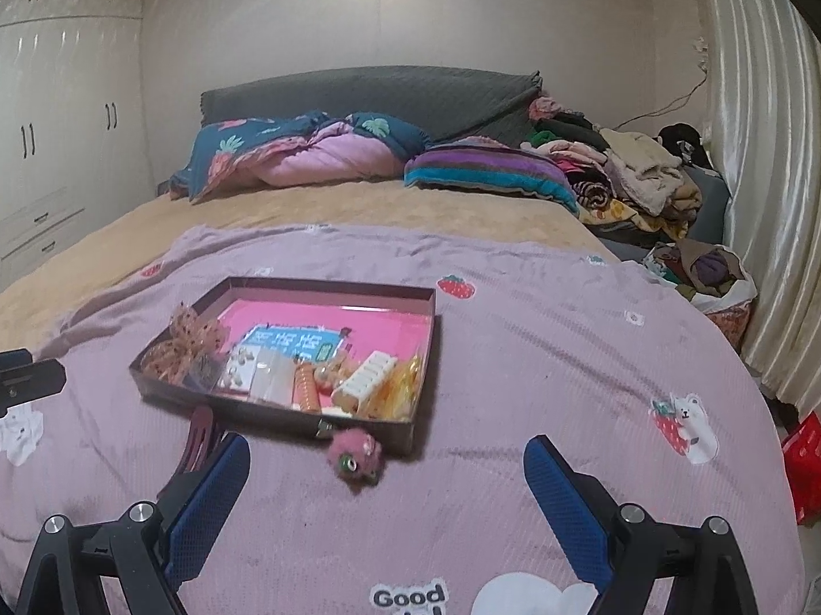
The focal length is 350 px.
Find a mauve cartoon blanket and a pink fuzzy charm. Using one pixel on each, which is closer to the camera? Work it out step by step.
Mauve cartoon blanket: pixel (429, 588), depth ≈ 18.3 cm
Pink fuzzy charm: pixel (353, 453), depth ≈ 24.3 cm
Compare the depths: 18.3 < 24.3
Answer: mauve cartoon blanket
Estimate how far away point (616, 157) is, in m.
1.276
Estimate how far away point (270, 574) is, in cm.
18.9
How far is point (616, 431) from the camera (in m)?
0.272
